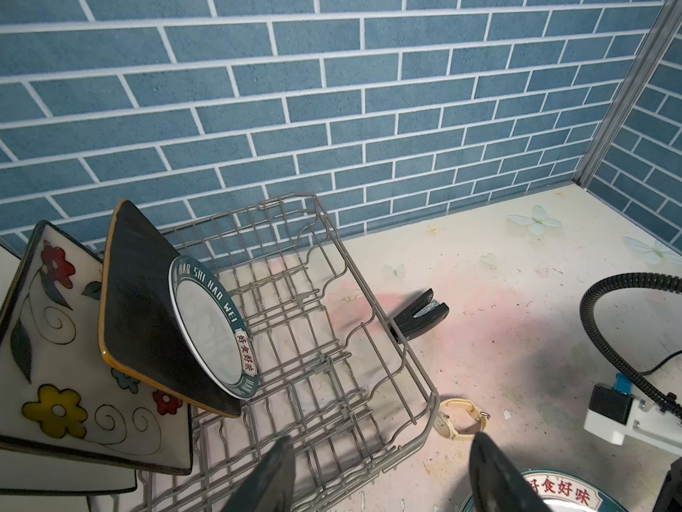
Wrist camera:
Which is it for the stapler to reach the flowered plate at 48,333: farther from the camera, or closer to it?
closer
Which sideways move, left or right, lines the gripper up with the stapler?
right
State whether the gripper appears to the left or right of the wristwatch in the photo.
left
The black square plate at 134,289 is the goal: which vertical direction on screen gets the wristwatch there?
up
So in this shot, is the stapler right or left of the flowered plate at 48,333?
right
